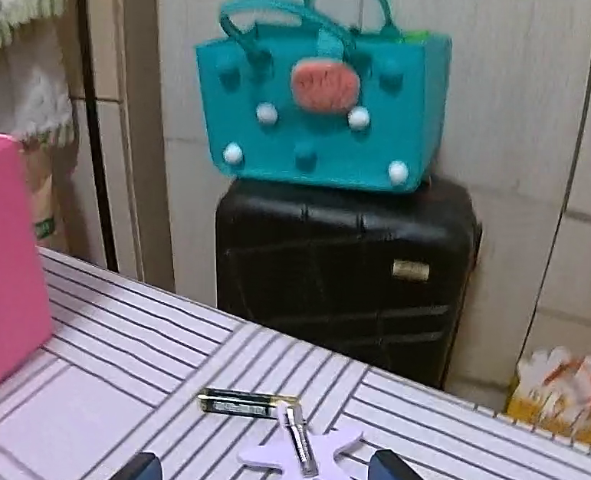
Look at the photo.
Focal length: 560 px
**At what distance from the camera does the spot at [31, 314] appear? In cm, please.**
25.8 centimeters

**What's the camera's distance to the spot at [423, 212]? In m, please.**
0.740 meters

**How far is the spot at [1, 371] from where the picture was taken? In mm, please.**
244 millimeters

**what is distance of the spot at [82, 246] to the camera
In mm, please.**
1357 millimeters

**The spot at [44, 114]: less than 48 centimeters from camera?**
no

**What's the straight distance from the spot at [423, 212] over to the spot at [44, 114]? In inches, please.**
33.3 inches

